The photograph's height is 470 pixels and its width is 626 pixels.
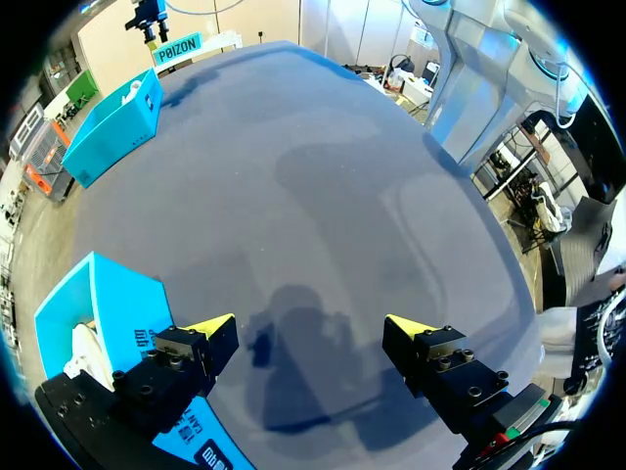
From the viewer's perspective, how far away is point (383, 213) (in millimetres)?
312

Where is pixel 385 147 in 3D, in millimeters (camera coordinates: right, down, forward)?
(152, -189, 374)

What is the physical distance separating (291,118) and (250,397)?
1.660 ft

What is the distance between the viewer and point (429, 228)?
1.007 ft

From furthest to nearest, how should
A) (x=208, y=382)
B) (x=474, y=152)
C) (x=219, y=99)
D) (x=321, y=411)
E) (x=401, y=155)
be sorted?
(x=474, y=152), (x=219, y=99), (x=401, y=155), (x=321, y=411), (x=208, y=382)

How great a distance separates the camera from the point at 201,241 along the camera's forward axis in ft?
0.923

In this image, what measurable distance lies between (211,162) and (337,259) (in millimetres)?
291

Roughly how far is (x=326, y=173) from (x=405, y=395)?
0.370 metres

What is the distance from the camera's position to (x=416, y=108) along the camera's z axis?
1771 millimetres

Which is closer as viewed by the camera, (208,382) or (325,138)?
(208,382)

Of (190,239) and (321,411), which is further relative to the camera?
(190,239)

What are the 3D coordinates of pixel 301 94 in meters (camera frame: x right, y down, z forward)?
(-0.025, -0.377, 0.442)

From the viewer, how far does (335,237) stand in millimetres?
293

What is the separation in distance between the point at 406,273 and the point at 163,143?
0.579 metres

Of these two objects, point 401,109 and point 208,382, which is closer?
point 208,382

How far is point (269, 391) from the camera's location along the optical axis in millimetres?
209

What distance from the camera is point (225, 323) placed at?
96 mm

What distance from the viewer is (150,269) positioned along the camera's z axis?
0.257 m

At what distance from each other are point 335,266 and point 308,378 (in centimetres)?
15.4

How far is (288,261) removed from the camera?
0.907ft

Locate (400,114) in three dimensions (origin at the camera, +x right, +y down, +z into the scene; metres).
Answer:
(0.234, -0.330, 0.434)

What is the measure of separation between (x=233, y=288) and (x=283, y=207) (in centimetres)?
13.9

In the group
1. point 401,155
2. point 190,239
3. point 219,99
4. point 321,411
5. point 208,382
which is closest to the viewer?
point 208,382
